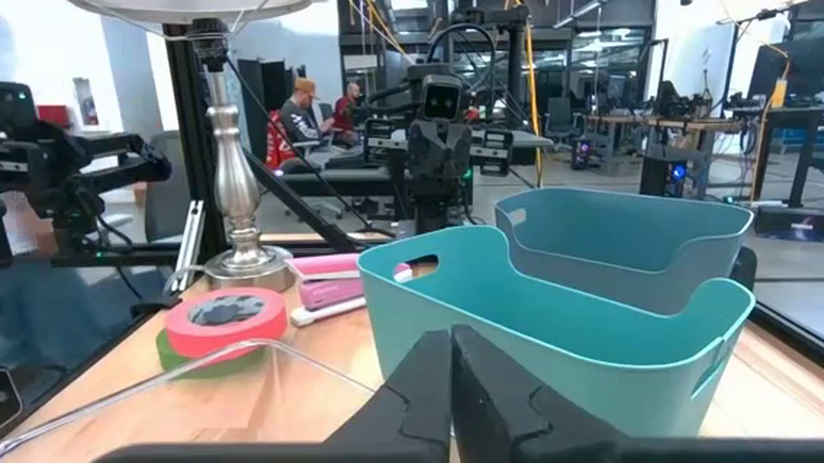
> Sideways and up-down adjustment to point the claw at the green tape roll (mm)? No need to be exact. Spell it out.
left two hundred forty-one millimetres; down one hundred ninety-two millimetres
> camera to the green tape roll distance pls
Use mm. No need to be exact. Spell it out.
four hundred fifty-six millimetres
